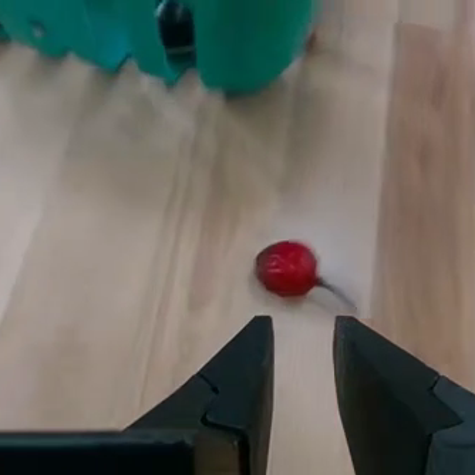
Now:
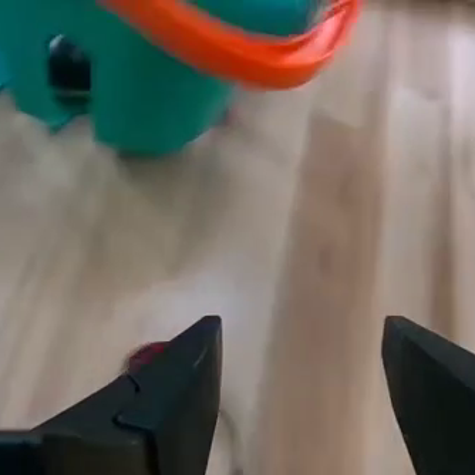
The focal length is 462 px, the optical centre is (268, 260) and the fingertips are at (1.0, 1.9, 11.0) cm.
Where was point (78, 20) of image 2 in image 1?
out of view
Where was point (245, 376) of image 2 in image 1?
[360, 274]
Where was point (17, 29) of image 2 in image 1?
[133, 1]
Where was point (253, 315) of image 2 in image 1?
[360, 225]
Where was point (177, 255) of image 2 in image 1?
[285, 176]
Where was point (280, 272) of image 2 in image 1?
[381, 182]
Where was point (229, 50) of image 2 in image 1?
out of view
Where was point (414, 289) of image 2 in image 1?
out of view
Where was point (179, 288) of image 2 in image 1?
[290, 206]
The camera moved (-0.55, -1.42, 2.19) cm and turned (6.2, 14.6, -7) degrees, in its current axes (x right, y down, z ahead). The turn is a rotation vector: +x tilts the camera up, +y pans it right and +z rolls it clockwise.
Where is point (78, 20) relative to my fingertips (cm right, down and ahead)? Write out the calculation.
Match in image 1: out of view, so can't triangulate
Estimated depth ≈ 11.4 cm
Right of the camera = (x − centre x) × depth ÷ focal length = (78 − 268) × 11.4 ÷ 462 = -4.7 cm
Down from the camera = (y − centre y) × depth ÷ focal length = (20 − 260) × 11.4 ÷ 462 = -5.9 cm
Offset = (right, down, depth) − fingertips = (-4.7, -5.9, 11.4) − (1.0, 1.9, 11.0) = (-5.7, -7.8, 0.4) cm
Between the fingers? no
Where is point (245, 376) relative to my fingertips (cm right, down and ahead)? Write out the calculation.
Match in image 1: (360, 274)
Lens distortion: small
Without the rotation = (360, 274) rotated by (-6.2, -14.6, 7) degrees = (236, 328)
Shift in y = 328 − 376 = -48 px
Pixels from centre = 328 − 260 = 68 px
Depth = (focal length × move down − pixels from centre × move ahead) ÷ shift = (462 × (-1.42) − 68 × 2.19) ÷ (-48) = (-656.04 − 148.92) ÷ (-48) = -804.96 ÷ (-48) = 16.8 cm
Right of the camera = (x − centre x) × depth ÷ focal length = (245 − 268) × 16.8 ÷ 462 = -0.8 cm
Down from the camera = (y − centre y) × depth ÷ focal length = (376 − 260) × 16.8 ÷ 462 = 4.2 cm
Offset = (right, down, depth) − fingertips = (-0.8, 4.2, 16.8) − (1.0, 1.9, 11.0) = (-1.8, 2.3, 5.8) cm
Between the fingers? no
